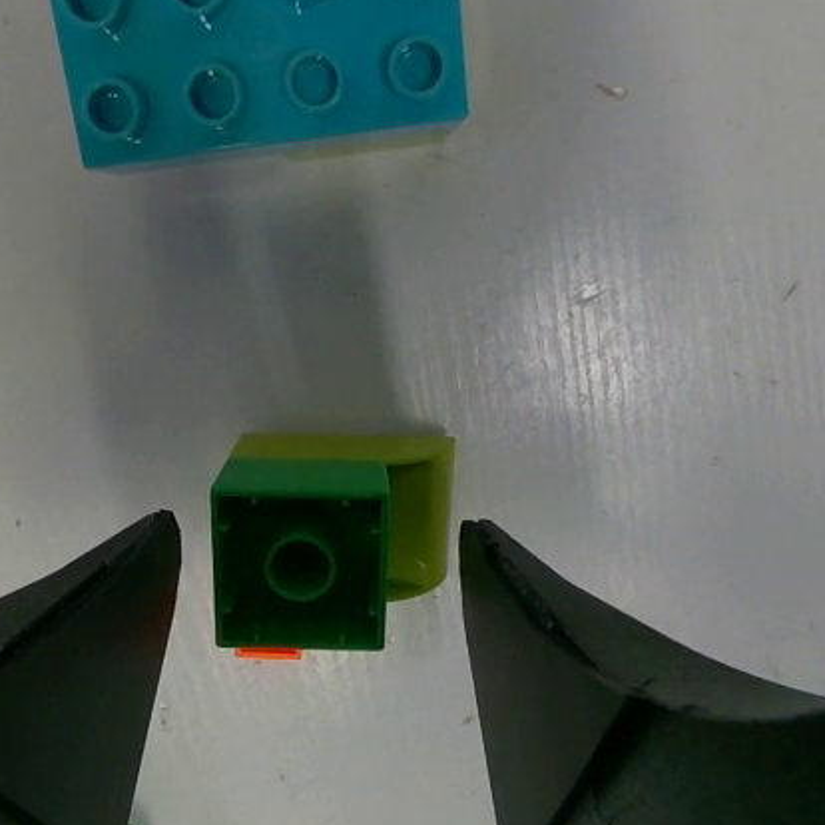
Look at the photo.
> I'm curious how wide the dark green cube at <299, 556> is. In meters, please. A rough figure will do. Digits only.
0.03
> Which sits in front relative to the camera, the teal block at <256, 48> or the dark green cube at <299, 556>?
teal block
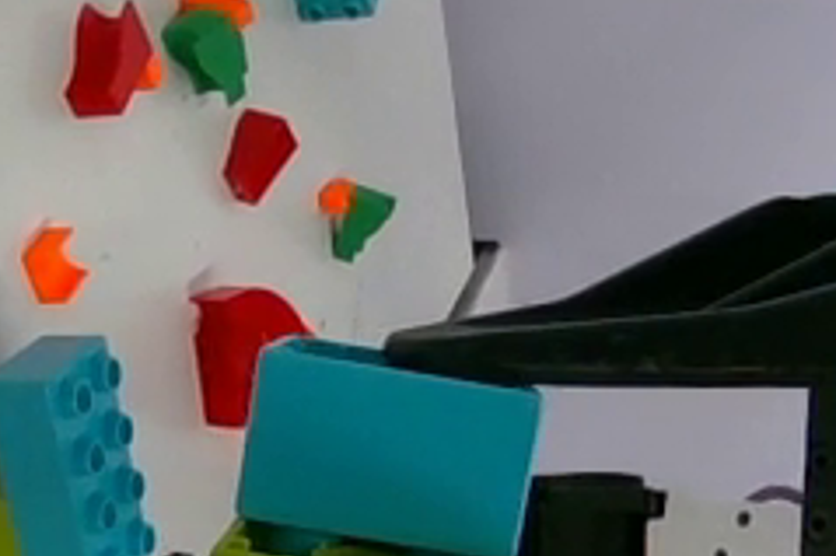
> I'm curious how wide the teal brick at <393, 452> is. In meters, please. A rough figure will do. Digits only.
0.02
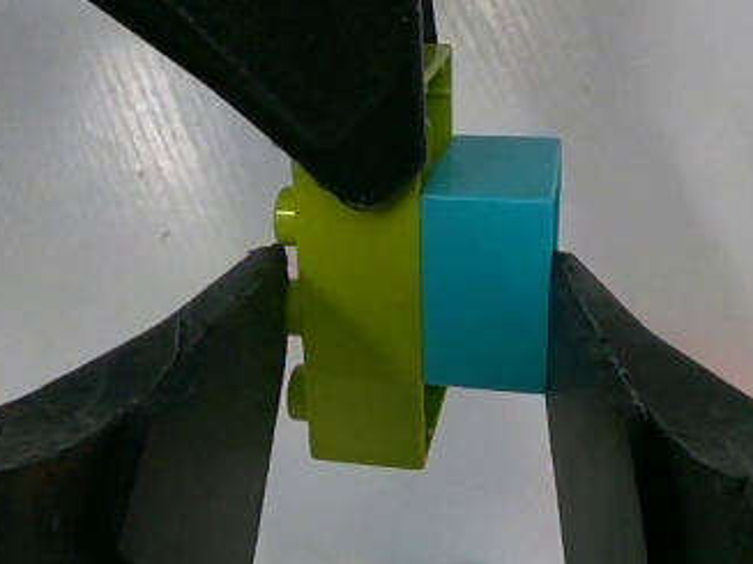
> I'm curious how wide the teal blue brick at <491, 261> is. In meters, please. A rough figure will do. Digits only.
0.02
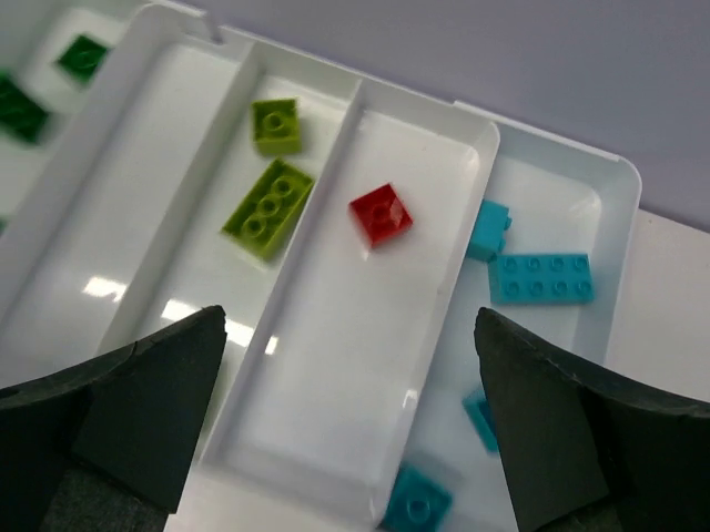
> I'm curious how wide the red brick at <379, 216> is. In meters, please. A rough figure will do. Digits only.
0.03
